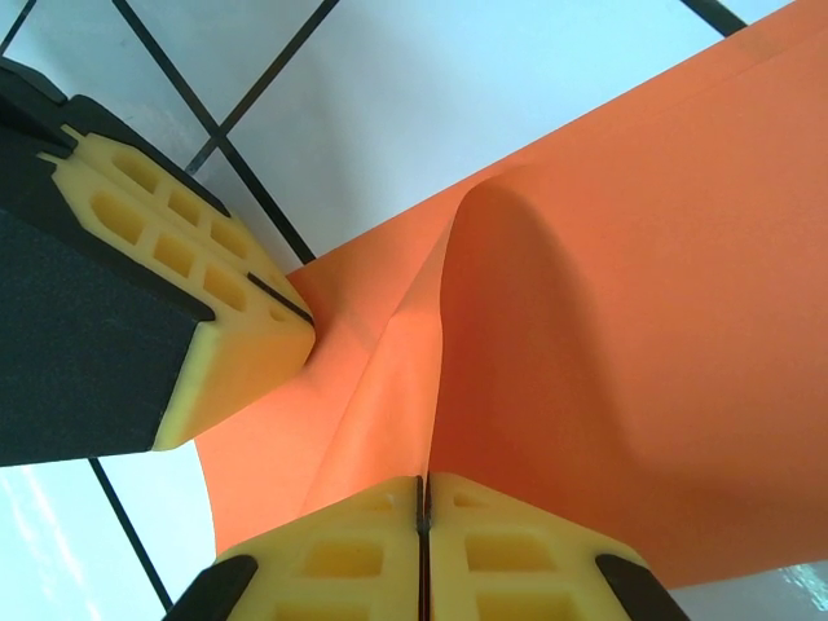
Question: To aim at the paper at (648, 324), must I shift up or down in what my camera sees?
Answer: up

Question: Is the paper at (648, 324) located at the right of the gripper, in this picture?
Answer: yes

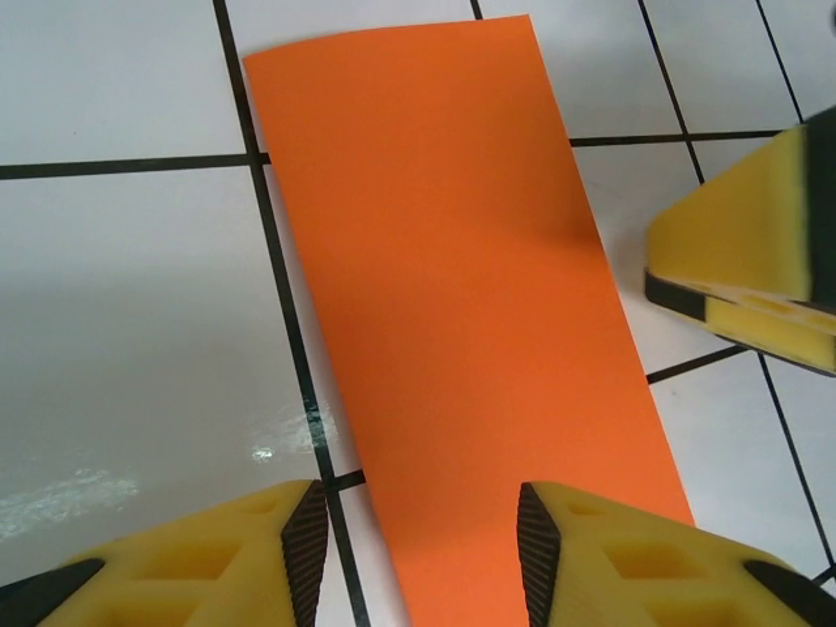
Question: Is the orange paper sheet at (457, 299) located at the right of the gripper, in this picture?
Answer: yes

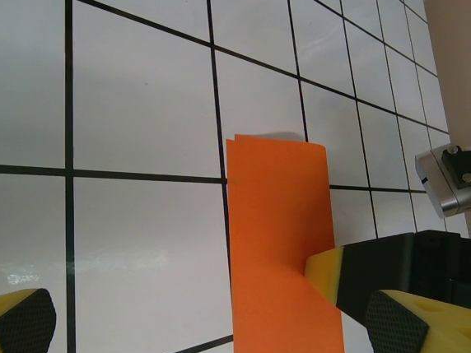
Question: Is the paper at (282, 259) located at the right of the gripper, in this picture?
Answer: yes

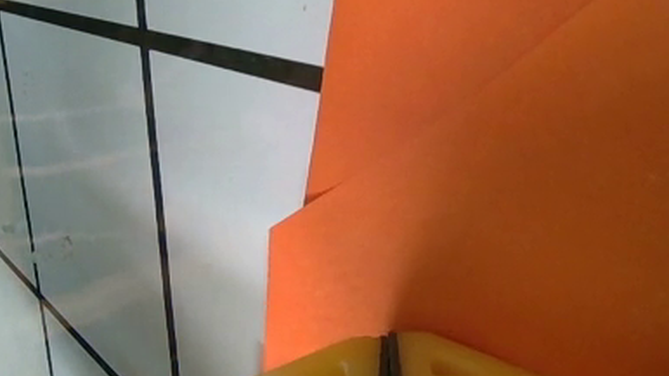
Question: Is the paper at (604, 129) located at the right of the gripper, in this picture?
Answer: yes

